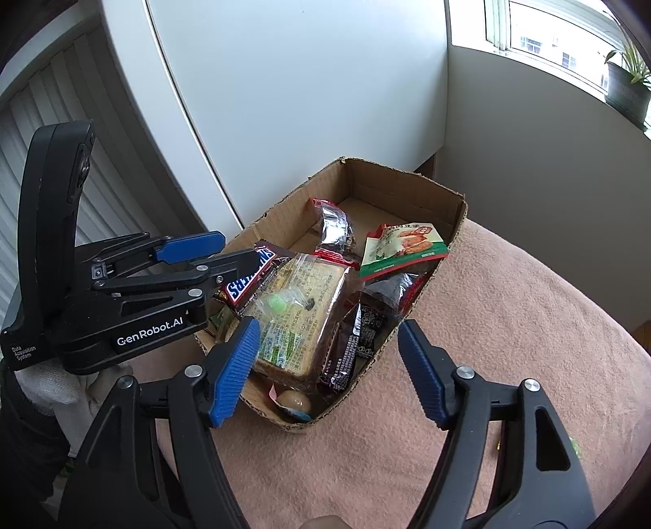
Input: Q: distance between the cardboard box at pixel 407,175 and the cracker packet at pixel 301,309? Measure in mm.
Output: 180
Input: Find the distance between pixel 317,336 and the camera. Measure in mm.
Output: 188
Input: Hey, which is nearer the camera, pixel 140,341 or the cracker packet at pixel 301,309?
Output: pixel 140,341
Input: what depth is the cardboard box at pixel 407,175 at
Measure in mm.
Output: 256
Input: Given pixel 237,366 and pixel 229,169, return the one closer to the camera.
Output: pixel 237,366
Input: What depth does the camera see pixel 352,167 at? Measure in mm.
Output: 301
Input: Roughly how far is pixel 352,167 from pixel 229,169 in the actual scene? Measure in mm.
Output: 150
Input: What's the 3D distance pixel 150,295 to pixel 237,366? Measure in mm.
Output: 57
